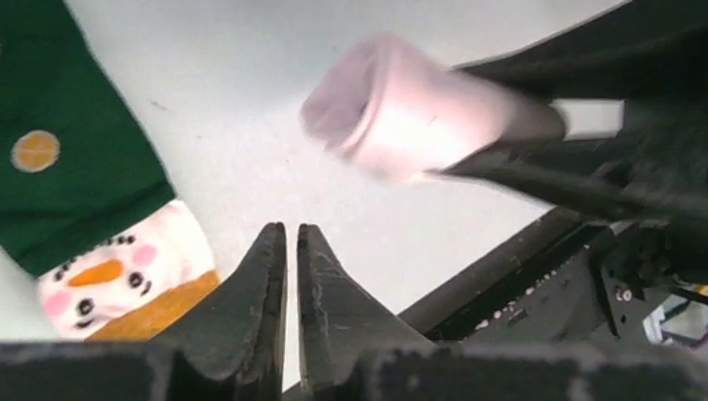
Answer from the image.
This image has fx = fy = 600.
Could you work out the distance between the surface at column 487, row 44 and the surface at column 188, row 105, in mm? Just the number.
211
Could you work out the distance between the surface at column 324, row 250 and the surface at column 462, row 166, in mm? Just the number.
108
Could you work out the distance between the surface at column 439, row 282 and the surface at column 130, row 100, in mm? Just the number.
221
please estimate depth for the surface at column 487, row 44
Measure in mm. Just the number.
399
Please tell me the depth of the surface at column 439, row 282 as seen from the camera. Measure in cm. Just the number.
39
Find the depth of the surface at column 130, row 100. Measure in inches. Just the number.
11
